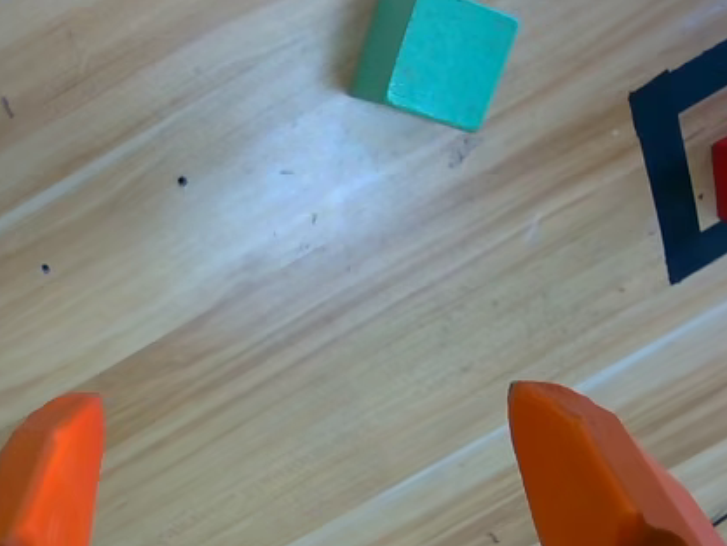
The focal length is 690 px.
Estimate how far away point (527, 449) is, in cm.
13.3
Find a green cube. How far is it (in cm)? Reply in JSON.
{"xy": [438, 46], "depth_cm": 23.6}
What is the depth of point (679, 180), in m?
0.323
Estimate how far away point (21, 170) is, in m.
0.266
